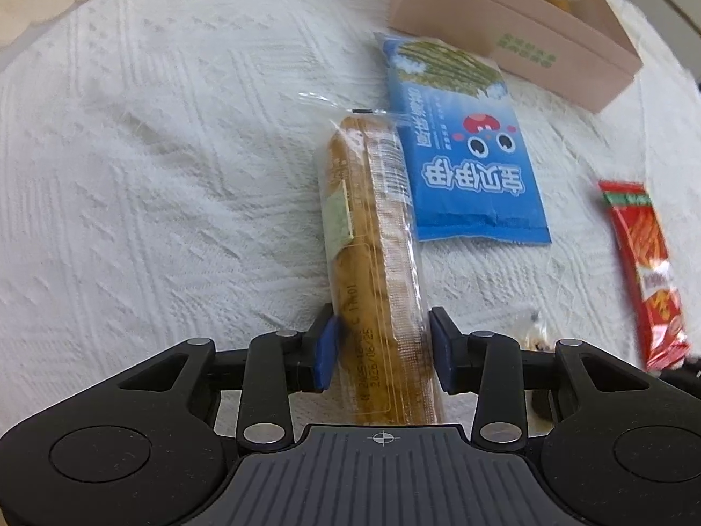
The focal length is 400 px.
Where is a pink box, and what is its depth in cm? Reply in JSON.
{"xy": [582, 55], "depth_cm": 26.3}
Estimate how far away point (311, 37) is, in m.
0.232
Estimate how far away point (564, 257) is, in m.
0.223
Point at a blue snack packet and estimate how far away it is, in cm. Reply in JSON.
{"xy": [465, 152], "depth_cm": 21.3}
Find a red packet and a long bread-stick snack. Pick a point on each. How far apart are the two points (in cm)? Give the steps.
Red packet: pixel (647, 266), depth ≈ 23.4 cm
Long bread-stick snack: pixel (385, 356), depth ≈ 12.8 cm
Offset in the image plane ≈ 18.3 cm
Depth offset = 23.4 − 12.8 = 10.6 cm
Total distance = √(offset in the image plane² + depth offset²) = √(18.3² + 10.6²) = 21.1 cm
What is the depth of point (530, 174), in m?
0.227
